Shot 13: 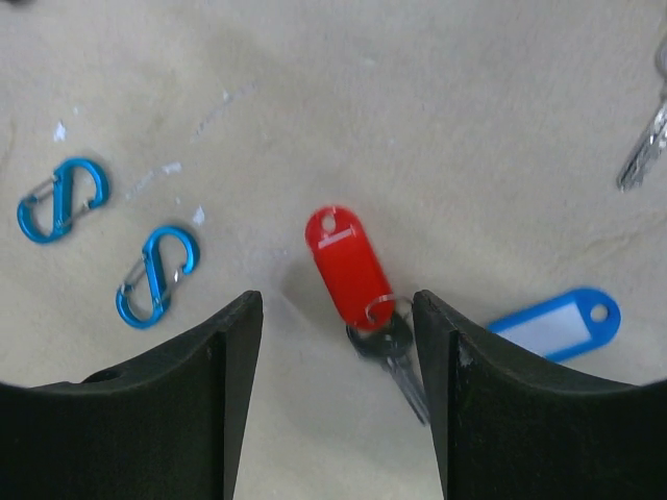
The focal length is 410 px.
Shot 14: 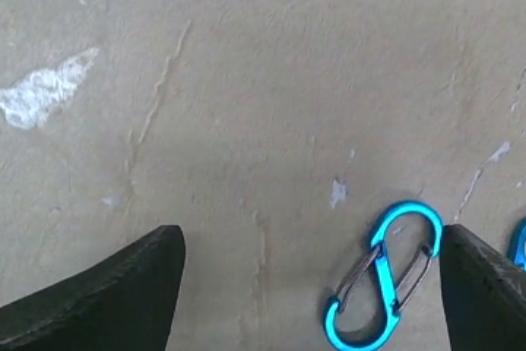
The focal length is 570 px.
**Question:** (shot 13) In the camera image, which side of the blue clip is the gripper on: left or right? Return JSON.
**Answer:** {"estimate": "right"}

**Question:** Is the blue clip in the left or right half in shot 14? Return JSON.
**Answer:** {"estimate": "right"}

